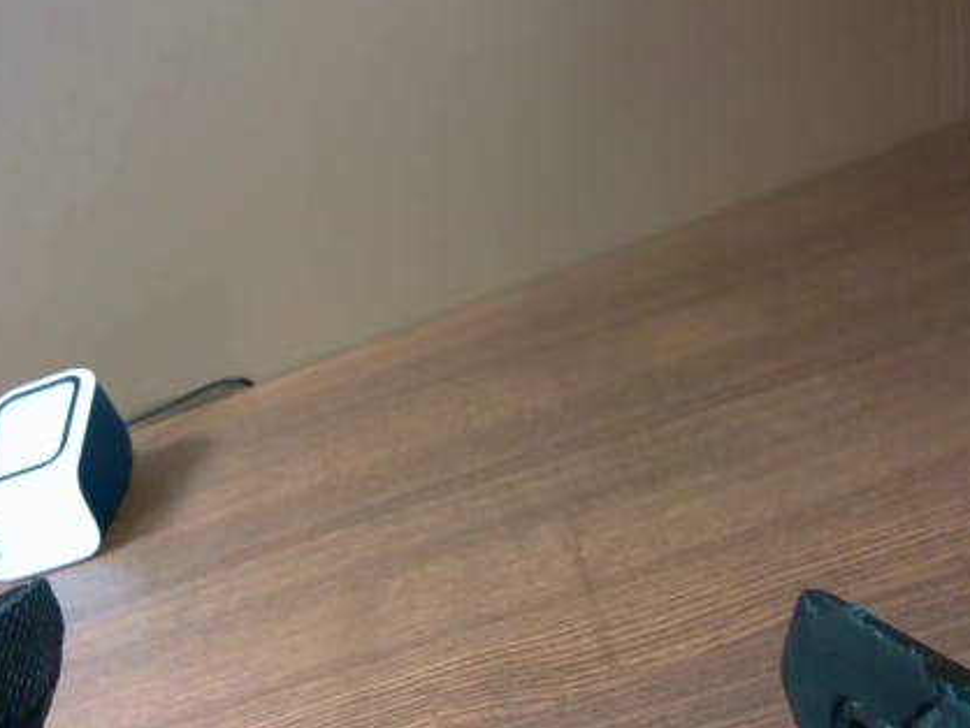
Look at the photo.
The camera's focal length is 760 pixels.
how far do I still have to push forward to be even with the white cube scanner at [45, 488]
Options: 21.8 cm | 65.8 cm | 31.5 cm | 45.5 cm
31.5 cm
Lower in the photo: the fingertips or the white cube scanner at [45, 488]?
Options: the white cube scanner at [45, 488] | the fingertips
the fingertips
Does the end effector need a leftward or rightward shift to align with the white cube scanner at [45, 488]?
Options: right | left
left
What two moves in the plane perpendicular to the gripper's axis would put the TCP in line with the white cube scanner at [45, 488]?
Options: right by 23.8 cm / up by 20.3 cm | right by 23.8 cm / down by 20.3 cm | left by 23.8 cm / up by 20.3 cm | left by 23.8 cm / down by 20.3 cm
left by 23.8 cm / down by 20.3 cm
